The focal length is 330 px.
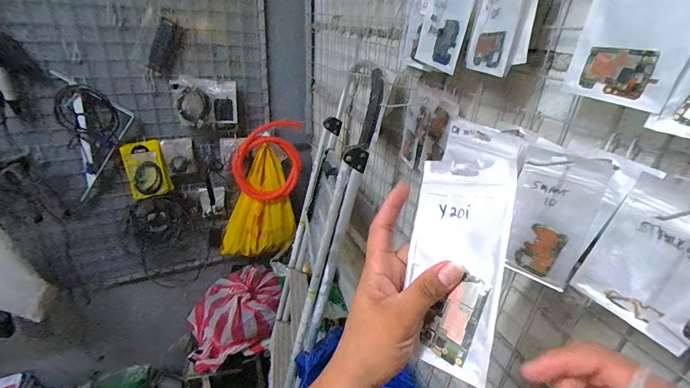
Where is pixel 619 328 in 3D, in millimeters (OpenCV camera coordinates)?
(352, 173, 417)

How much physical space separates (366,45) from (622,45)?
668 mm

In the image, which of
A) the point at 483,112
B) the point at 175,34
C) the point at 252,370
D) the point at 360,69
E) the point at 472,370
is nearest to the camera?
the point at 472,370

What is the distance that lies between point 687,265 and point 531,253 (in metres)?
0.140

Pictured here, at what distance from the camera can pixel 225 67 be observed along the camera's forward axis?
117.4 centimetres

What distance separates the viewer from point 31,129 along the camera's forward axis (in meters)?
0.861

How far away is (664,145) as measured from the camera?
0.346m

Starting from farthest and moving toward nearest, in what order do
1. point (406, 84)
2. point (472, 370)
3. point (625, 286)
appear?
1. point (406, 84)
2. point (625, 286)
3. point (472, 370)

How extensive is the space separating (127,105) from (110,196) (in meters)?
0.334

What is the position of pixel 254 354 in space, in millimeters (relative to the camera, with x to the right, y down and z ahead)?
(-382, 676, 1373)

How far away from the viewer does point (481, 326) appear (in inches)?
9.39

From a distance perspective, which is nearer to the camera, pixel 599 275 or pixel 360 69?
pixel 599 275

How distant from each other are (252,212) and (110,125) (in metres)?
0.559

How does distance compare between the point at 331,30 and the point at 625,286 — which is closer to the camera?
the point at 625,286

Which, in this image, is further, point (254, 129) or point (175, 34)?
point (254, 129)

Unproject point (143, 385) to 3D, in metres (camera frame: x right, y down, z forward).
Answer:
(-0.863, 0.818, 1.393)

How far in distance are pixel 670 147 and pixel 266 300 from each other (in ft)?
4.225

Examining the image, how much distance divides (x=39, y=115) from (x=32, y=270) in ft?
1.880

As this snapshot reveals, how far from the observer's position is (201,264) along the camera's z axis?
1.454 metres

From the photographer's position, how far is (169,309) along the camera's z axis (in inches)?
57.20

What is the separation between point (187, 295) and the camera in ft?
4.828

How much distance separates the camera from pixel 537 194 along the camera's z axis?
39.4 centimetres

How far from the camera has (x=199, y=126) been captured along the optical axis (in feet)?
3.812
